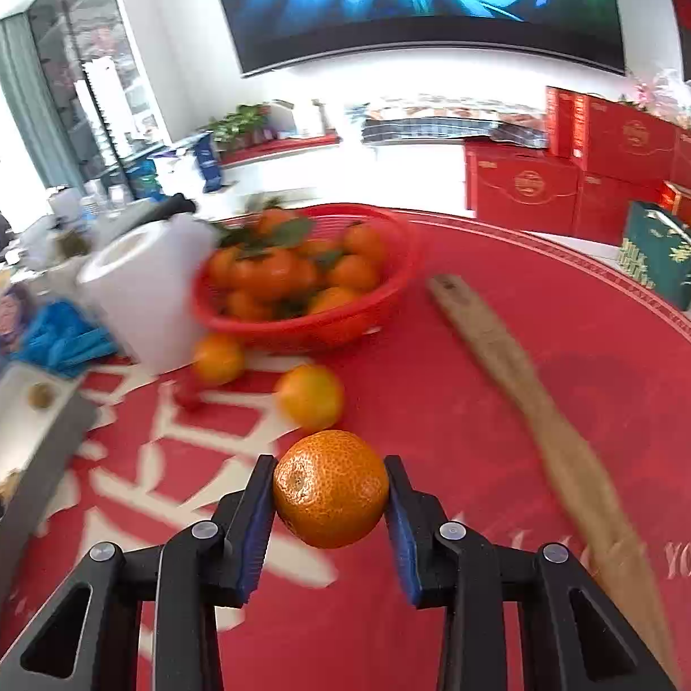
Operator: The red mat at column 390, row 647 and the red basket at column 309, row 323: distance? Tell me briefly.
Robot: The distance is about 0.165 m.
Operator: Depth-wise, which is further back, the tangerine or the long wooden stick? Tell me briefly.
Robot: The long wooden stick.
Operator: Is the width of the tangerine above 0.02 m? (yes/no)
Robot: yes
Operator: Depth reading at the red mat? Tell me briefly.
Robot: Somewhere near 0.114 m.
